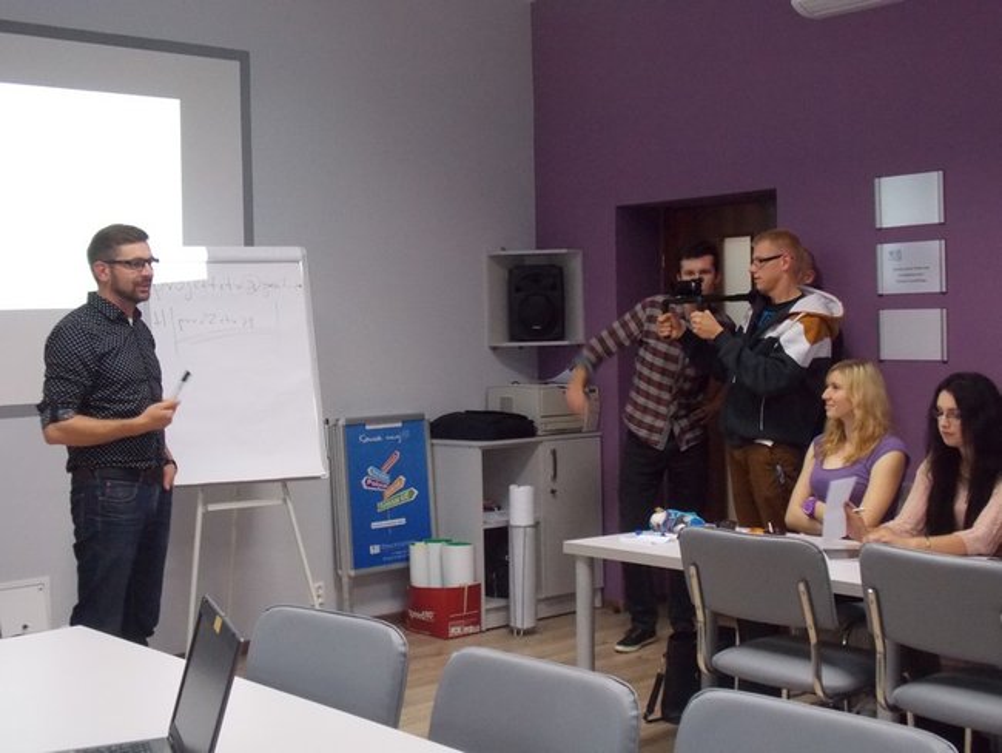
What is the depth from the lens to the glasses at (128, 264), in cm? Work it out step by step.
Opposite edges: (105, 263), (159, 260)
Physical span across the line of sight: about 17.2 cm
Apparent span = sqrt((159 - 105)^2 + (263 - 260)^2) = 54 px
Focal length: about 1330 px
Depth = focal length * physical span / apparent span = 1330 * 17.2 / 54 = 423.6 cm
